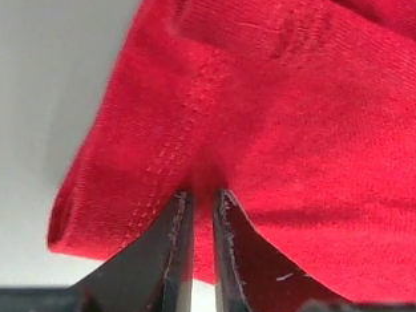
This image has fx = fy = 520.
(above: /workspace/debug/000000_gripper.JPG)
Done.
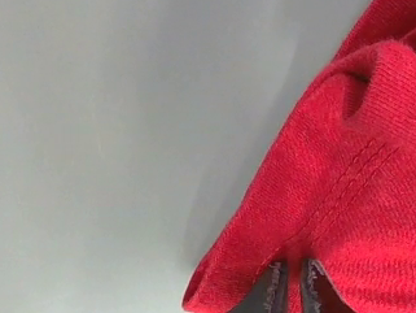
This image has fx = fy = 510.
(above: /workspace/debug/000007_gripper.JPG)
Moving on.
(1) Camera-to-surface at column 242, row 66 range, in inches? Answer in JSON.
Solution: {"answer_in": 5.1}
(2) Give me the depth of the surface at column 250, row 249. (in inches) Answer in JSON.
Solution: {"answer_in": 5.4}
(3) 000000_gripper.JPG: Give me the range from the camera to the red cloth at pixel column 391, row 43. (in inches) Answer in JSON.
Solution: {"answer_in": 4.0}
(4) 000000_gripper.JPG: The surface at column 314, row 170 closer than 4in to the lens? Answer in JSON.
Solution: {"answer": false}
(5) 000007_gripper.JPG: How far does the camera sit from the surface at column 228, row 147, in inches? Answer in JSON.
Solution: {"answer_in": 5.4}
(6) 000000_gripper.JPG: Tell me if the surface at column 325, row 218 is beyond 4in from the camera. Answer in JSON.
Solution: {"answer": true}
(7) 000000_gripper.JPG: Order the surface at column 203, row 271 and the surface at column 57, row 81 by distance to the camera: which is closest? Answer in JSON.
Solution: {"answer": "surface at column 57, row 81"}
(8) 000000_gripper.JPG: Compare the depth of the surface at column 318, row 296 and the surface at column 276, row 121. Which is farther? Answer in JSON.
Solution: {"answer": "surface at column 276, row 121"}
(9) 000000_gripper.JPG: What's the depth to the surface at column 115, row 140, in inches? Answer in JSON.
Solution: {"answer_in": 5.0}
